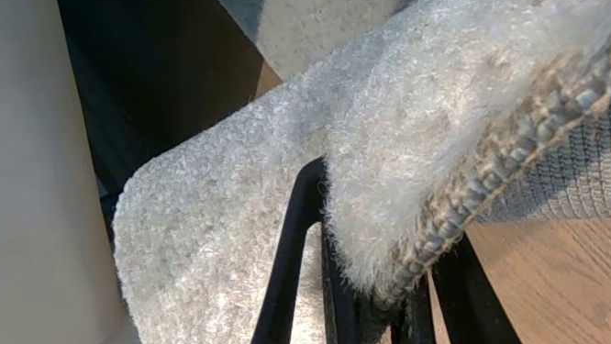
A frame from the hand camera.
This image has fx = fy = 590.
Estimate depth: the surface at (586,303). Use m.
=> 0.259 metres
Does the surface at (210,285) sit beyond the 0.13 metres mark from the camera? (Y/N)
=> Y
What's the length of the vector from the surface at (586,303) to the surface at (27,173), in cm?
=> 31.0 centimetres
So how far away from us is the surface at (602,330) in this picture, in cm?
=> 25.8 centimetres
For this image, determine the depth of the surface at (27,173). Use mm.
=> 353 millimetres
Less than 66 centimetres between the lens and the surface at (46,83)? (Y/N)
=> Y
